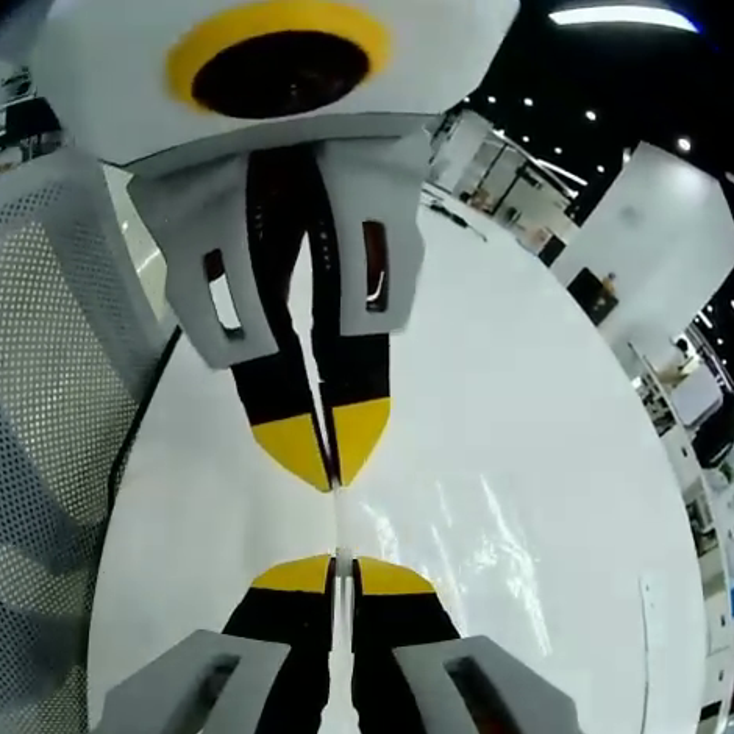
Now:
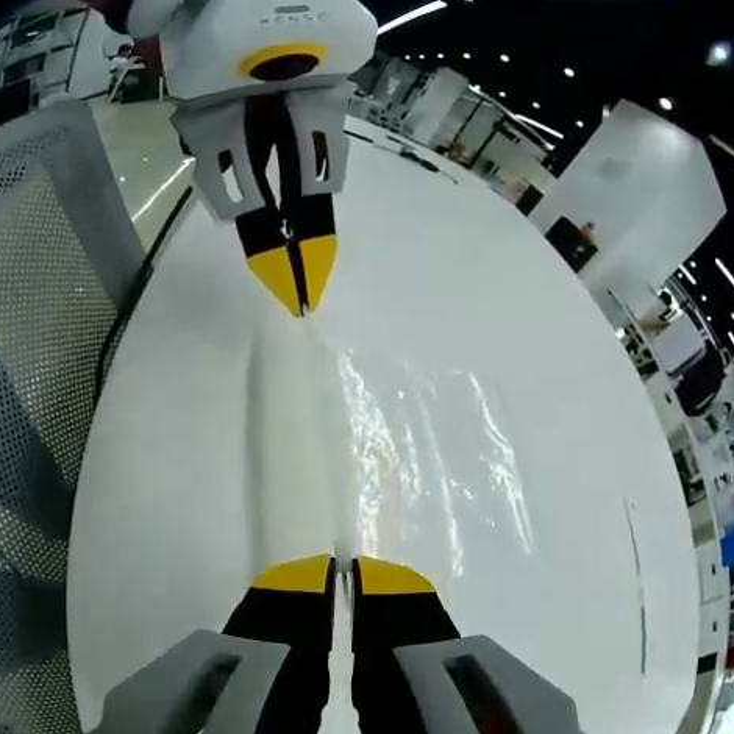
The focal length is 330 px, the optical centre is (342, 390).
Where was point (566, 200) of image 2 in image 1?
[588, 250]
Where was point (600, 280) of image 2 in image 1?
[620, 333]
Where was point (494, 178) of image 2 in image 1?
[516, 226]
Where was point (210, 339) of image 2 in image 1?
[232, 451]
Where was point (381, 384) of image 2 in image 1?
[411, 500]
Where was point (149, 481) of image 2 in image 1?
[170, 607]
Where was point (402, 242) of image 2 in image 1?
[434, 320]
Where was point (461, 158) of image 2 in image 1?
[484, 205]
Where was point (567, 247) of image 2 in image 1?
[588, 299]
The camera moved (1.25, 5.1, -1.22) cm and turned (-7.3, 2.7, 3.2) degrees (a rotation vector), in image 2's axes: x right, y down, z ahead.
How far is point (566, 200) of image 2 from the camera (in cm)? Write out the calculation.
In image 1: (588, 250)
Lens distortion: too large to triangulate
Depth by eye ≈ 163.7 cm
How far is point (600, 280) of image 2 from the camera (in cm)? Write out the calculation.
In image 1: (620, 333)
Lens distortion: too large to triangulate
Depth by eye ≈ 162.4 cm
